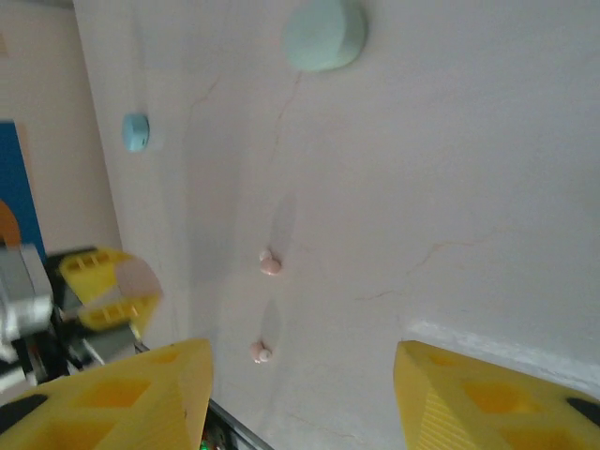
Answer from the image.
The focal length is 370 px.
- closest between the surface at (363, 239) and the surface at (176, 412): the surface at (176, 412)
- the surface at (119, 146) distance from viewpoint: 25.5 in
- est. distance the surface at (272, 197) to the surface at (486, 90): 7.8 in
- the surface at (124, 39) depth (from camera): 21.1 in
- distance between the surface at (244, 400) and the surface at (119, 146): 18.7 in
